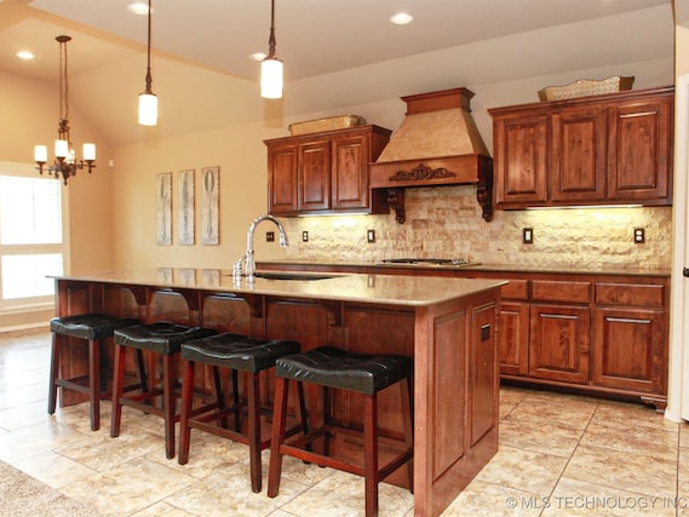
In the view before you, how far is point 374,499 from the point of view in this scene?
7.10 feet

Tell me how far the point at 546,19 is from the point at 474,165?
1208 millimetres

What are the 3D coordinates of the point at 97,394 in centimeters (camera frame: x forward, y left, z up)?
(329, 156, -85)

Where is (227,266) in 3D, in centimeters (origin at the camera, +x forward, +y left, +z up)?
(677, 152, -11)

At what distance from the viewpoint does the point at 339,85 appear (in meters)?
5.44

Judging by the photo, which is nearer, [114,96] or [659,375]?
[659,375]

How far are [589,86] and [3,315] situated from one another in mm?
7016

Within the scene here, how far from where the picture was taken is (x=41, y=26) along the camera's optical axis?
5.12 meters

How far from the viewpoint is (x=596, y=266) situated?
14.5ft

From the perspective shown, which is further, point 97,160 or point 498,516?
point 97,160

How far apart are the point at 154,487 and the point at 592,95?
398 centimetres

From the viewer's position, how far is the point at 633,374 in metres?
3.71

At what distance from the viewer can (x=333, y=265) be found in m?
5.12

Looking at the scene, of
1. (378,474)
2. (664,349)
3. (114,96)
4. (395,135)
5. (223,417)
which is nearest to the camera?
(378,474)

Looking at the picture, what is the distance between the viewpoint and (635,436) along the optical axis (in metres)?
3.19

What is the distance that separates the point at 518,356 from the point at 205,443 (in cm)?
245

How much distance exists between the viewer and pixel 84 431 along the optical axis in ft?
10.7

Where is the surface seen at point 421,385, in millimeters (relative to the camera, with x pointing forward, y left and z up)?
(2146, -316, -520)

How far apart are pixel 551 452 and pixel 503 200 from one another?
7.19 ft

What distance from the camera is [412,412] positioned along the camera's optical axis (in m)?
2.49

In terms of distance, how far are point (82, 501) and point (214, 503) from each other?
23.7 inches

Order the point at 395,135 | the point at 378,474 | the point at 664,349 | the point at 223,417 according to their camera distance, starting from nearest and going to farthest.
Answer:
the point at 378,474
the point at 223,417
the point at 664,349
the point at 395,135

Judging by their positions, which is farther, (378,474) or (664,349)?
(664,349)
